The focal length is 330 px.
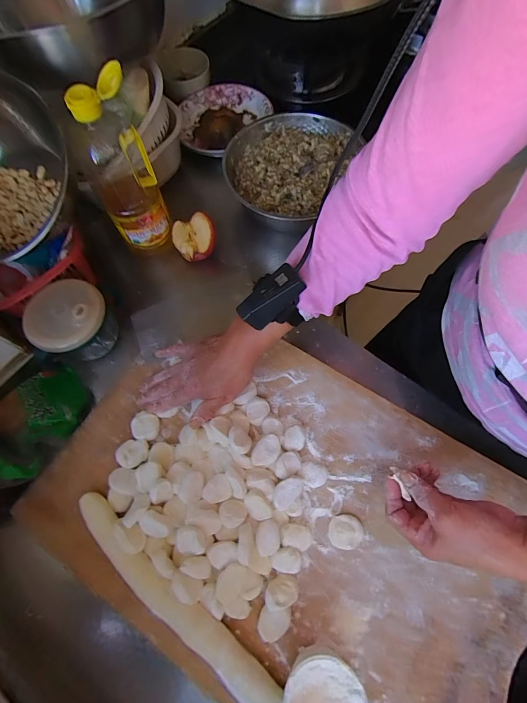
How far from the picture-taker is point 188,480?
1.354 ft

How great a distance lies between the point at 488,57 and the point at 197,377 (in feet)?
1.218

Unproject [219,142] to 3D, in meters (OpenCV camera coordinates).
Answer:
(-0.083, -0.395, 0.631)

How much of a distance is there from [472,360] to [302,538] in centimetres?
27.7

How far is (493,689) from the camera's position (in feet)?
1.133

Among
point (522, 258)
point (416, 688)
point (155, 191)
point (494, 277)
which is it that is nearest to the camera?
point (522, 258)

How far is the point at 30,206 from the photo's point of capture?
0.461 metres

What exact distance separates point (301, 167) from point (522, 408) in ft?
1.575

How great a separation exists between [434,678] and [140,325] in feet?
1.831

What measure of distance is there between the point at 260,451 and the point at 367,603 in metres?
0.206

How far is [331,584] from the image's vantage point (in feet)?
1.273

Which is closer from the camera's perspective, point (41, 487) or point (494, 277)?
point (494, 277)

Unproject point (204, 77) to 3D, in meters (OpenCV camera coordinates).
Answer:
(-0.120, -0.556, 0.678)

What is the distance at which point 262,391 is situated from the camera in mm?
472

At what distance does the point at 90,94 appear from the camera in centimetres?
37.7

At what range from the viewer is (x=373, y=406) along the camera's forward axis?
0.462 m

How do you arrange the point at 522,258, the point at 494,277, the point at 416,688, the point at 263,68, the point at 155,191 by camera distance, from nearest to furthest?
the point at 522,258
the point at 494,277
the point at 416,688
the point at 155,191
the point at 263,68

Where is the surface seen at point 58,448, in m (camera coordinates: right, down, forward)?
(-0.277, 0.130, 0.451)

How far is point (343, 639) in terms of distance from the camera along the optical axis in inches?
14.53

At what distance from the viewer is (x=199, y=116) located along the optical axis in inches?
27.07

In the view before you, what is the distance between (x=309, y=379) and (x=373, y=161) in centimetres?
28.6

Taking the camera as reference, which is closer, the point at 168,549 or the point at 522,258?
the point at 522,258

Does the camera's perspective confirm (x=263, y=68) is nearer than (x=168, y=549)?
No
